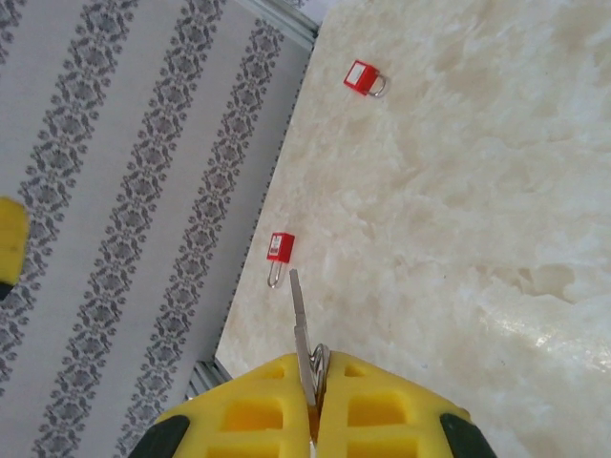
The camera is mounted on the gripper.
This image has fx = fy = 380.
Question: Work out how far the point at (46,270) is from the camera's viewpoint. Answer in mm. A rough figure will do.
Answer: Its depth is about 615 mm.

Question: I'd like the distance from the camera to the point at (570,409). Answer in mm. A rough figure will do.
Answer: I'd estimate 246 mm.

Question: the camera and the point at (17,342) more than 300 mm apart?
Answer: yes

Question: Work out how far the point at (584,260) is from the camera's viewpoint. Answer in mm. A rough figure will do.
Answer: Around 264 mm.

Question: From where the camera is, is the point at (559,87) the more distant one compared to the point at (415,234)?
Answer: no

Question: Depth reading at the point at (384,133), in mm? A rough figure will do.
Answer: That's 482 mm.

